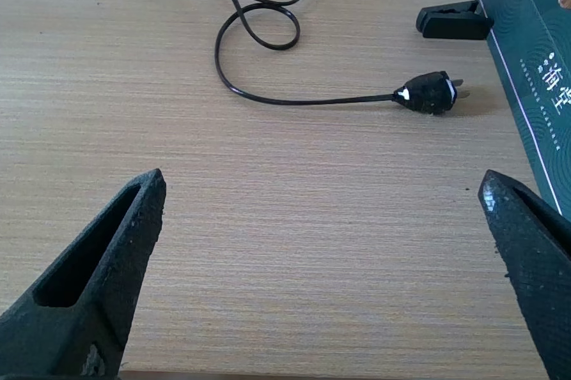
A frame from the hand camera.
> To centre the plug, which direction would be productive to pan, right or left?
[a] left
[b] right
b
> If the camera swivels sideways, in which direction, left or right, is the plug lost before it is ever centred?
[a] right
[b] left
b
